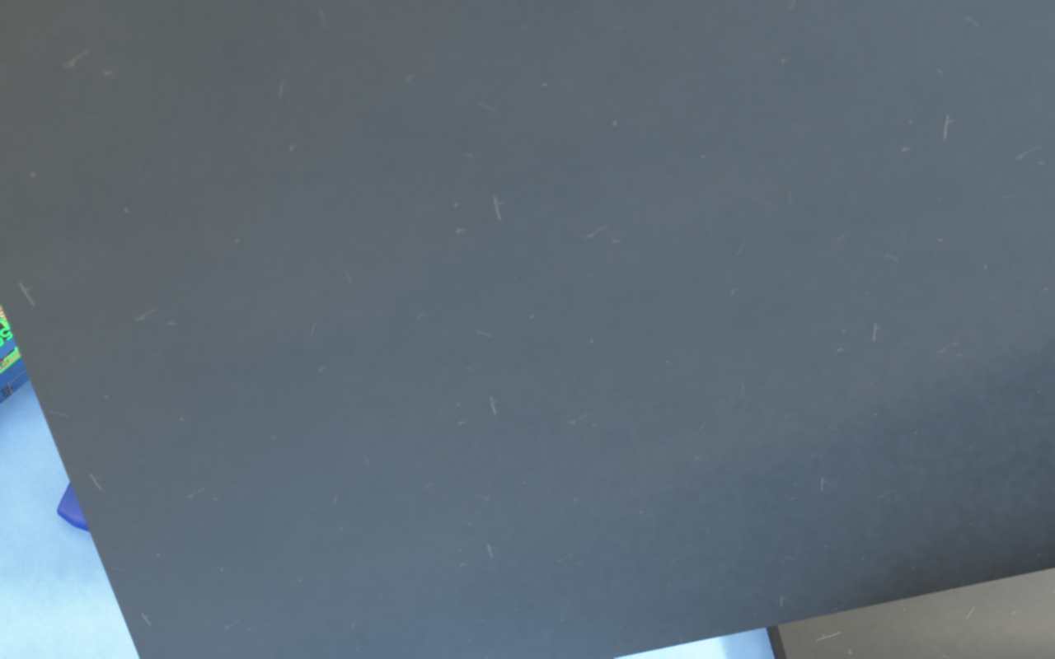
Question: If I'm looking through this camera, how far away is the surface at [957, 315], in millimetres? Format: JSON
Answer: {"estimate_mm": 447}

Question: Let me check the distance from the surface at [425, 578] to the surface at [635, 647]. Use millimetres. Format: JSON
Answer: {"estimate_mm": 94}

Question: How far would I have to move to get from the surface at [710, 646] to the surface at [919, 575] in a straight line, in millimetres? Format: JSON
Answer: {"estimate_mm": 132}

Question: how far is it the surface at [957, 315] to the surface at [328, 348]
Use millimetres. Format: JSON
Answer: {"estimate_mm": 126}

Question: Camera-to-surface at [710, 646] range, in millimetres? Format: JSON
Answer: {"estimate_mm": 705}

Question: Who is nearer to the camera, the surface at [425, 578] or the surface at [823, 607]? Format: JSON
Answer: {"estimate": "surface at [425, 578]"}

